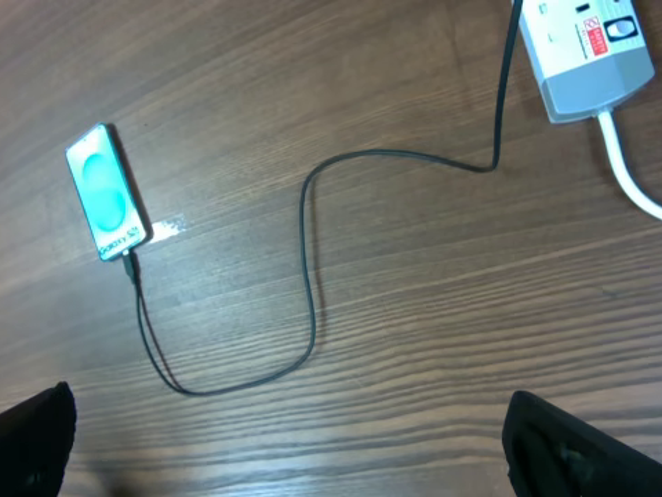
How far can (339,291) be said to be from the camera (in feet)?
1.32

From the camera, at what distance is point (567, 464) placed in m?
0.08

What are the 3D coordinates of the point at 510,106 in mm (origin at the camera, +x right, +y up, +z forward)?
(141, 112, 366)

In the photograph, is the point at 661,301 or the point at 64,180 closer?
the point at 661,301

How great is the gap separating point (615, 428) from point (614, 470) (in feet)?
1.10

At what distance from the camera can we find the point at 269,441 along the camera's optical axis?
0.42m

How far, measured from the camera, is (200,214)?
1.466 feet

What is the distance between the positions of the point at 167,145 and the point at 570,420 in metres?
0.46

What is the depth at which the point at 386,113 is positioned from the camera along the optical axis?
0.39 metres

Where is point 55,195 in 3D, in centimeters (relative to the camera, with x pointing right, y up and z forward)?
(-33.0, 6.4, 50.6)

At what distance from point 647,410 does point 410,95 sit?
29.6 cm

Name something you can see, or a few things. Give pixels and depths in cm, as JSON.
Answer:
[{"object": "switch", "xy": [622, 28], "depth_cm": 32.7}, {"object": "phone", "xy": [106, 193], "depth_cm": 47.4}, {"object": "charger", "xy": [306, 276], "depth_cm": 41.3}, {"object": "socket", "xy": [581, 62], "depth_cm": 33.0}]

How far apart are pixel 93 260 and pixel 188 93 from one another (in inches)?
8.53

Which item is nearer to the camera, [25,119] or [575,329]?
[575,329]

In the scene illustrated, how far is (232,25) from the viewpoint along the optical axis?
439 millimetres

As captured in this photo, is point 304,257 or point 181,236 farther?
point 181,236

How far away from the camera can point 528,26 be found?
0.34 meters

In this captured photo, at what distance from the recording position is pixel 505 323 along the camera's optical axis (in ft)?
1.20
